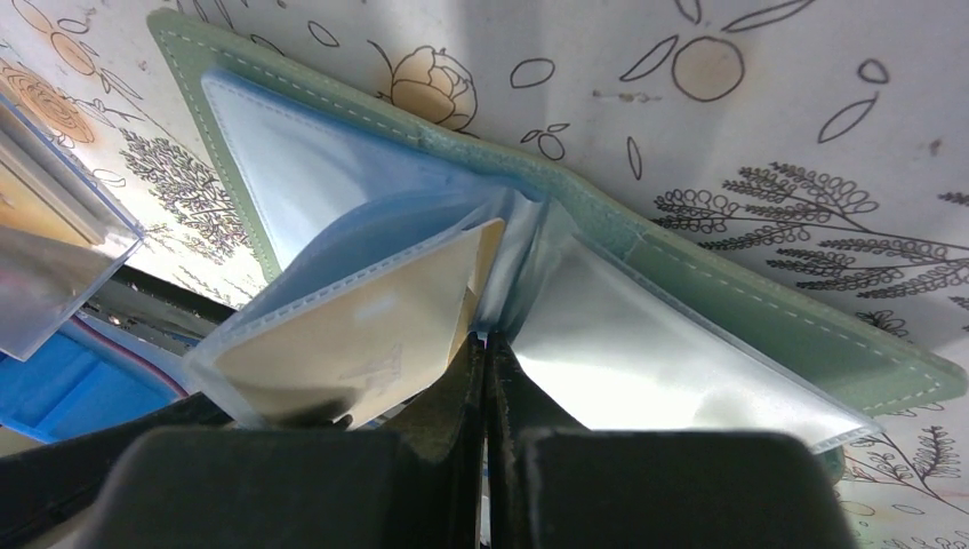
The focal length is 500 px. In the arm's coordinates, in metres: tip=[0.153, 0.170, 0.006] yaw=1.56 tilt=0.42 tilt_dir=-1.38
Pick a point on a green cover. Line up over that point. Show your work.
Green cover: at (877, 372)
Going straight down, the gripper lands at: (490, 332)
Error right in the image ≈ 0.083 m
Error up in the image ≈ 0.044 m (measured in the arm's xy plane; from this camera angle, the point appears below the landing spot)
Image right, in the arm's axes = (cos(yaw), sin(yaw)) = (cos(1.56), sin(1.56)) = (0.011, 1.000)
Image up, in the arm's axes = (-sin(yaw), cos(yaw)) = (-1.000, 0.011)
Move = error right * image right + error up * image up = 0.083 * (0.011, 1.000) + 0.044 * (-1.000, 0.011) = (-0.043, 0.083) m
New position = tip + move = (0.153, 0.170) + (-0.043, 0.083) = (0.110, 0.253) m
Length of the move = sqrt((-0.043)^2 + 0.083^2) = 0.093 m
Lined up to begin with (within 0.02 m)? 0.093 >= 0.02, so no
